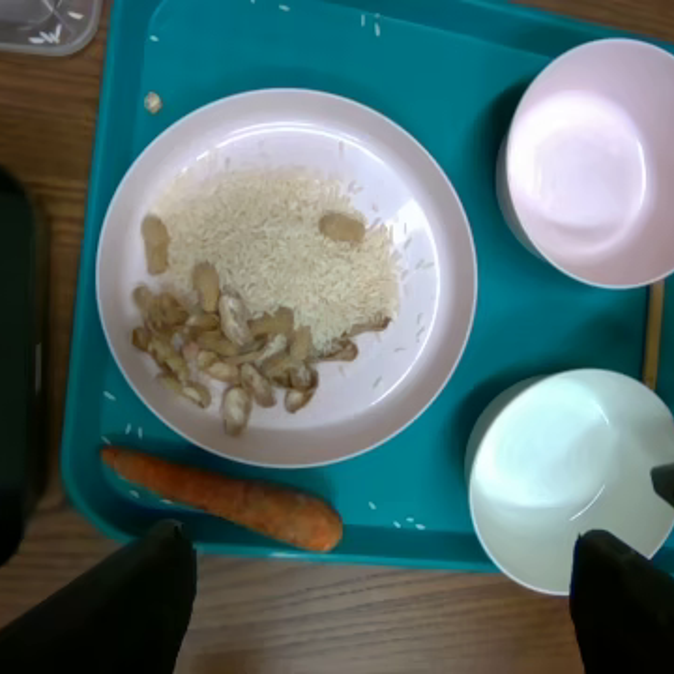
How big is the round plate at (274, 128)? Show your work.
Real size ≈ 18.7 cm
Opposite edges: (287, 90), (287, 467)
Size in the image = 467 − 90 = 377 px
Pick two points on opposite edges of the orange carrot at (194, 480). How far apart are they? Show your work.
Real size ≈ 12.7 cm
Opposite edges: (104, 447), (342, 535)
Size in the image = √((342 − 104)² + (535 − 447)²) = 254 px
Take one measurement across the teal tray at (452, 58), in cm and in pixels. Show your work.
Real size ≈ 30.6 cm
Opposite edges: (81, 255), (644, 299)
Size in the image = √((644 − 81)² + (299 − 255)²) = 565 px
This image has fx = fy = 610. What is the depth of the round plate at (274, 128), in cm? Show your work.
Depth = focal length × real size / size in the image = 610 × 18.7 / 377 = 30.3 cm
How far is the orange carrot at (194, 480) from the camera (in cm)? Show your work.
Depth = focal length × real size / size in the image = 610 × 12.7 / 254 = 30.5 cm
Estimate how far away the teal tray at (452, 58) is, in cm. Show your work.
Depth = focal length × real size / size in the image = 610 × 30.6 / 565 = 33.0 cm
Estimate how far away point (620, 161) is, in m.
0.339
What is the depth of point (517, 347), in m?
0.345
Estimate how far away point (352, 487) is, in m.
0.335
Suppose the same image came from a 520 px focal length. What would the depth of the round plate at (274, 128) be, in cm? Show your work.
Depth = focal length × real size / size in the image = 520 × 18.7 / 377 = 25.8 cm
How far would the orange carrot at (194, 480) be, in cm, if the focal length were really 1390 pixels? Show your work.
Depth = focal length × real size / size in the image = 1390 × 12.7 / 254 = 69.5 cm
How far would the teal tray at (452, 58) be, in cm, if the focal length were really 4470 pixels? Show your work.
Depth = focal length × real size / size in the image = 4470 × 30.6 / 565 = 242.1 cm
